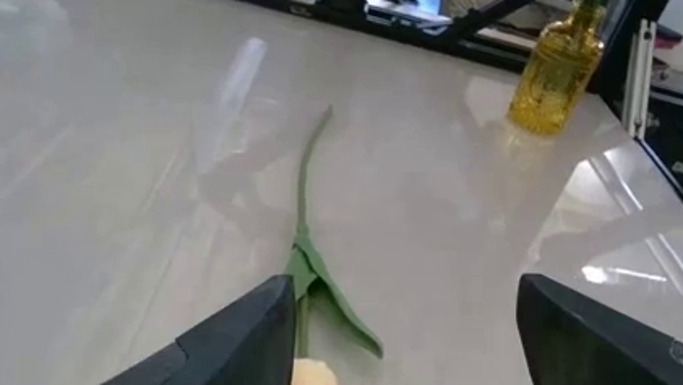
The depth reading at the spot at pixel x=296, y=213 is 14.1 inches.
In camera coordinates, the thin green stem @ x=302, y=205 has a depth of 14.3 inches.
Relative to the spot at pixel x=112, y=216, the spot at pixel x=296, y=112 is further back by 6.2 inches.
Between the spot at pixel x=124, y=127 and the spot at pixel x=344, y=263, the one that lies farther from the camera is the spot at pixel x=124, y=127.
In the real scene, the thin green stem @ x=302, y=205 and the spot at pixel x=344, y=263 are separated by 2.3 inches, point to point.
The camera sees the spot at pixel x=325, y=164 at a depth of 16.3 inches.
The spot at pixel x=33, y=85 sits 16.1 inches from the camera.
